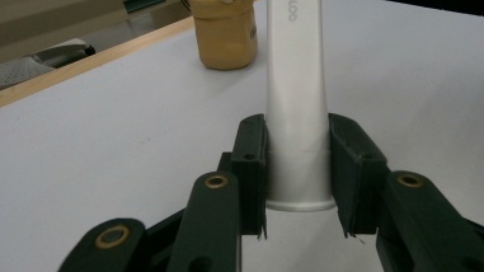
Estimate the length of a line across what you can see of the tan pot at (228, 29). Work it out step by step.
Real size ≈ 6.3 cm
Opposite edges: (196, 27), (254, 22)
Size in pixels = √((254 − 196)² + (27 − 22)²) = 58 px
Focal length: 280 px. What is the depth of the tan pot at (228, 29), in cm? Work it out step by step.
Depth = focal length × real size ÷ size in pixels = 280 × 6.3 ÷ 58 = 30.4 cm
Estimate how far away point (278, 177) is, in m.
0.083
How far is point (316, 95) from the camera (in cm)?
8.5
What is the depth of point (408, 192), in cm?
5.9
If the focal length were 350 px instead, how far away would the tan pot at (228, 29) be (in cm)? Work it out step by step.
Depth = focal length × real size ÷ size in pixels = 350 × 6.3 ÷ 58 = 38.0 cm
